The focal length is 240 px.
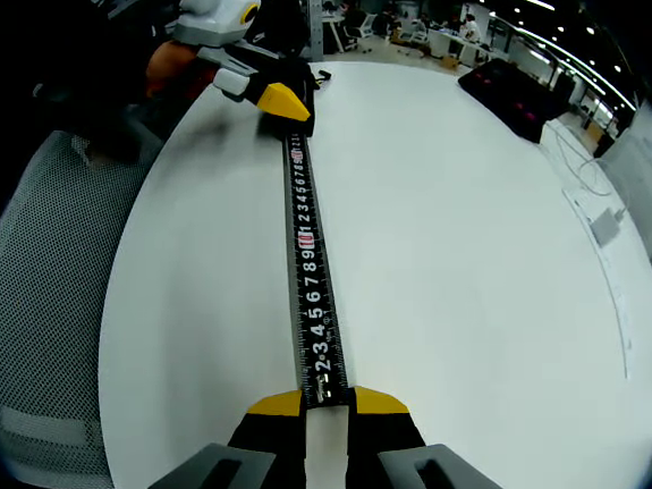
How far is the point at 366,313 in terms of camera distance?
0.465 ft

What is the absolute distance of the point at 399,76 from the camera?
0.355m

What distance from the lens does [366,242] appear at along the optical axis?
0.168 m

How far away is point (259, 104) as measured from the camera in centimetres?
20.3

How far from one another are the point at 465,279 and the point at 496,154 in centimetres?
20.3

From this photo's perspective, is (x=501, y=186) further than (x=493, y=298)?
Yes

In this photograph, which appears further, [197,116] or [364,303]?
[197,116]

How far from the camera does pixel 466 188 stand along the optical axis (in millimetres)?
199

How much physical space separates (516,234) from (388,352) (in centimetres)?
16.7

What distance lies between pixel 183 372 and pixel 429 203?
0.225 meters

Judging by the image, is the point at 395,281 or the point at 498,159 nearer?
the point at 395,281

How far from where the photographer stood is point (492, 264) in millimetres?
157

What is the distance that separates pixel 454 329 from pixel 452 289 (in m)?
0.028

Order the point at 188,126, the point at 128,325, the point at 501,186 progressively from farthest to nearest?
the point at 188,126
the point at 501,186
the point at 128,325

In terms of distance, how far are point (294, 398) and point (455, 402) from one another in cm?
10.2

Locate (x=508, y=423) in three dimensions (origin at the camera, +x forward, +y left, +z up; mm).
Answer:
(94, -128, -119)

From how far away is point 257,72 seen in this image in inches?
7.71

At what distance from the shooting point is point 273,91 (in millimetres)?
194

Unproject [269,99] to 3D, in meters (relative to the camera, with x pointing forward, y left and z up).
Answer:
(0.199, 0.054, 0.142)

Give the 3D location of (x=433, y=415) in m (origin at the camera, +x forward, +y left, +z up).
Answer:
(0.106, -0.065, -0.100)

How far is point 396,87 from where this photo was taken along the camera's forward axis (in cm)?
31.9

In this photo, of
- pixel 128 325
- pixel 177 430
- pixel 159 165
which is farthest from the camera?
pixel 159 165

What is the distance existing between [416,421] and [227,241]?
0.180 metres
